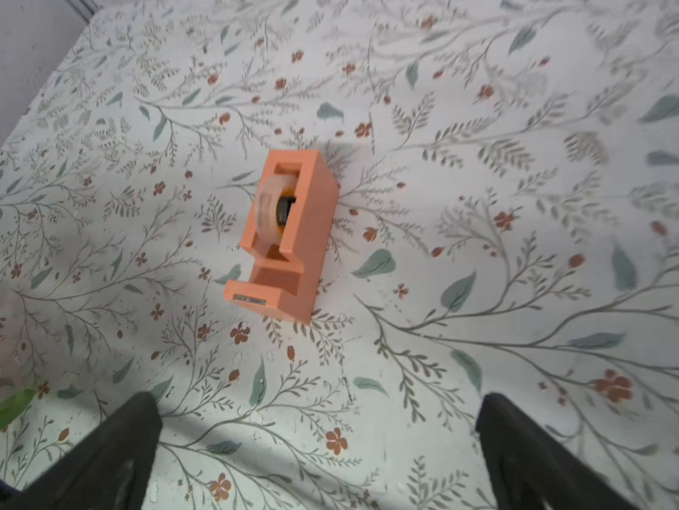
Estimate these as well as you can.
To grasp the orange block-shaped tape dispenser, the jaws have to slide left.
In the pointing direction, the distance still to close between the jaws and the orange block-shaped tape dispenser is 11.0 centimeters.
